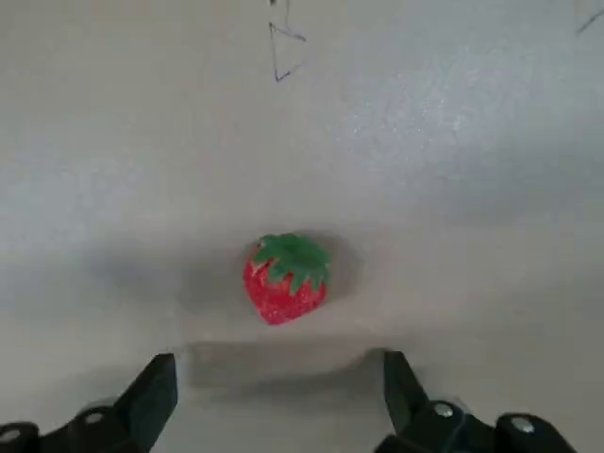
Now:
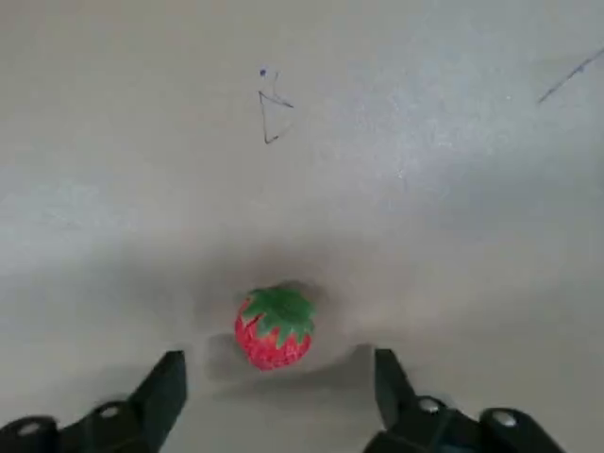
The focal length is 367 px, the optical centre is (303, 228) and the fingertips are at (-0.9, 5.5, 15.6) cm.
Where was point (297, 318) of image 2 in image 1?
[312, 263]
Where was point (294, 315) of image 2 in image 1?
[309, 260]
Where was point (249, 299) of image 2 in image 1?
[259, 245]
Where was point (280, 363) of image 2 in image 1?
[293, 314]
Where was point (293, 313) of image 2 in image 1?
[307, 258]
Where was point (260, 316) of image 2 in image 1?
[272, 261]
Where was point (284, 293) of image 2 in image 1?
[297, 238]
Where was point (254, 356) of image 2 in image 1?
[264, 307]
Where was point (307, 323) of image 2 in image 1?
[322, 270]
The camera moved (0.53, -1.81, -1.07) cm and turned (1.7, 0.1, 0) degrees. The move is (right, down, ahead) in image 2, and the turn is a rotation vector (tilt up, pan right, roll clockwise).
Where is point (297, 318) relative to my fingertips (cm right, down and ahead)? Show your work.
Same point in image 1: (312, 263)
Lens distortion: small
With the camera's turn undone = (312, 263) rotated by (-1.7, -0.1, 0) degrees = (311, 274)
Parallax in y = 274 - 318 = -44 px
Pixels from centre = 274 - 228 = 46 px
Depth = (focal length · move down - pixels from centre · move ahead) / parallax = (367 · (-1.81) - 46 · (-1.07)) / (-44) = (-664.27 - (-49.22)) / (-44) = -615.05 / (-44) = 14.0 cm
Right of the camera = (x - centre x) · depth / focal length = (297 - 303) · 14.0 / 367 = -0.2 cm
Down from the camera = (y - centre y) · depth / focal length = (318 - 228) · 14.0 / 367 = 3.4 cm
Offset = (right, down, depth) - fingertips = (-0.2, 3.4, 14.0) - (-0.9, 5.5, 15.6) = (0.7, -2.1, -1.6) cm
Would closing now pinch that exact spot? no
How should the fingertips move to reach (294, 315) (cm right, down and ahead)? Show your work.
Same point in image 1: (309, 260)
Lens distortion: small
With the camera's turn undone = (309, 260) rotated by (-1.7, -0.1, 0) degrees = (308, 271)
Parallax in y = 271 - 315 = -44 px
Pixels from centre = 271 - 228 = 43 px
Depth = (focal length · move down - pixels from centre · move ahead) / parallax = (367 · (-1.81) - 43 · (-1.07)) / (-44) = (-664.27 - (-46.01)) / (-44) = -618.26 / (-44) = 14.1 cm
Right of the camera = (x - centre x) · depth / focal length = (294 - 303) · 14.1 / 367 = -0.3 cm
Down from the camera = (y - centre y) · depth / focal length = (315 - 228) · 14.1 / 367 = 3.3 cm
Offset = (right, down, depth) - fingertips = (-0.3, 3.3, 14.1) - (-0.9, 5.5, 15.6) = (0.6, -2.2, -1.5) cm
Would closing now pinch that exact spot? no
